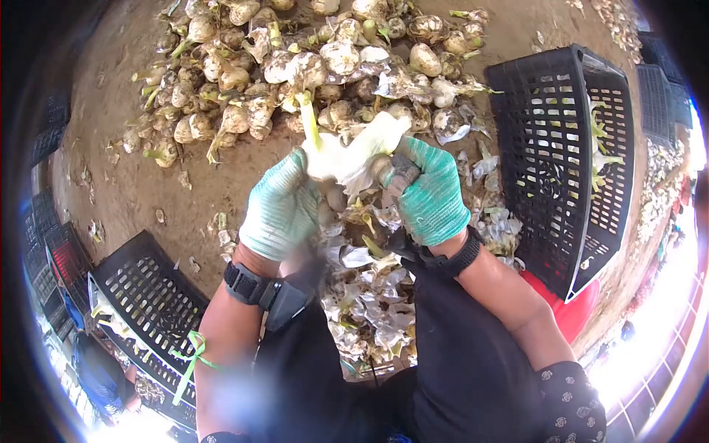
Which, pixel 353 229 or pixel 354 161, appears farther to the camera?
pixel 353 229

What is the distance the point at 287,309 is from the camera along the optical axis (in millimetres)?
215

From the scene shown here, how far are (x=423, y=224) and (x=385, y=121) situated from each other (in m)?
0.084

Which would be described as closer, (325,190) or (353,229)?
(325,190)

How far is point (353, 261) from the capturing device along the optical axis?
398 mm

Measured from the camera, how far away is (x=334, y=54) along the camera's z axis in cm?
21.4

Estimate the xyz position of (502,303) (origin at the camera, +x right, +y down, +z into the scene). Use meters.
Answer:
(0.144, 0.088, 0.200)

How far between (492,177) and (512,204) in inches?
3.13

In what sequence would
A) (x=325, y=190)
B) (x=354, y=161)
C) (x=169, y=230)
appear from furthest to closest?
(x=169, y=230)
(x=325, y=190)
(x=354, y=161)

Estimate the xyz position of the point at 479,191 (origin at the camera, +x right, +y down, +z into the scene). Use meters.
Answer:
(0.233, -0.061, 0.428)

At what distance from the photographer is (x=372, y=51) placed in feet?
0.788

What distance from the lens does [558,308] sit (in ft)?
1.023

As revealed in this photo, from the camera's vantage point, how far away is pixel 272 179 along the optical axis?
189 millimetres

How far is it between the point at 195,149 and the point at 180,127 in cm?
7.8

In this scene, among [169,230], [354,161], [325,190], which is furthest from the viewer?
[169,230]

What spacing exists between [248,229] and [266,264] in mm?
41

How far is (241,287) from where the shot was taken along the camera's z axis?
19.3cm

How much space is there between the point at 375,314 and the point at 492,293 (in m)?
0.248

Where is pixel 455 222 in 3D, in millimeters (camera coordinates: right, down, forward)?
(72, 1, 176)

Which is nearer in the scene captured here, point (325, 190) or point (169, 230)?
point (325, 190)

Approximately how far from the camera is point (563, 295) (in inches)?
11.38

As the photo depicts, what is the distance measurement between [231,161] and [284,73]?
20.7 cm

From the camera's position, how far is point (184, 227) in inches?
14.87
